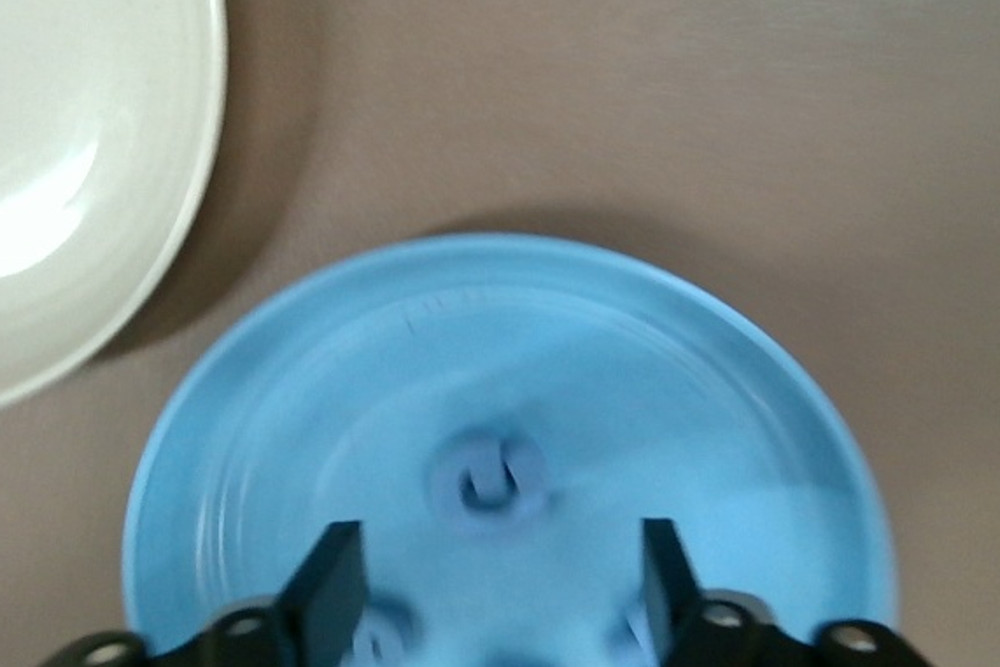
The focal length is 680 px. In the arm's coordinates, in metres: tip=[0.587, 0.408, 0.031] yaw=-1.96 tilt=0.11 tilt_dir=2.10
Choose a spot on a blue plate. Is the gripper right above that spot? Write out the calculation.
Blue plate: pixel (496, 401)
Where the gripper would land: (511, 493)
Error right in the image ≈ -0.004 m
Error up in the image ≈ 0.026 m
Image right, in the arm's axes = (cos(yaw), sin(yaw)) = (cos(-1.96), sin(-1.96)) = (-0.379, -0.925)
Image up, in the arm's axes = (-sin(yaw), cos(yaw)) = (0.925, -0.379)
Move = error right · image right + error up · image up = -0.004 · (-0.379, -0.925) + 0.026 · (0.925, -0.379) = (0.026, -0.006) m
Target = tip + move = (0.587, 0.408) + (0.026, -0.006) = (0.613, 0.402) m
Distance to move = √(0.026² + (-0.006)²) = 0.027 m
Lined up (within 0.02 m)? 0.027 ≥ 0.02, so no
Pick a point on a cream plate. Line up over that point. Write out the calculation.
Cream plate: pixel (104, 16)
Where the gripper would land: (511, 493)
Error right in the image ≈ -0.099 m
Error up in the image ≈ 0.129 m
Image right, in the arm's axes = (cos(yaw), sin(yaw)) = (cos(-1.96), sin(-1.96)) = (-0.379, -0.925)
Image up, in the arm's axes = (-sin(yaw), cos(yaw)) = (0.925, -0.379)
Move = error right · image right + error up · image up = -0.099 · (-0.379, -0.925) + 0.129 · (0.925, -0.379) = (0.157, 0.043) m
Target = tip + move = (0.587, 0.408) + (0.157, 0.043) = (0.744, 0.451) m
Distance to move = √(0.157² + 0.043²) = 0.163 m
Already lined up (within 0.02 m)? 0.163 ≥ 0.02, so no
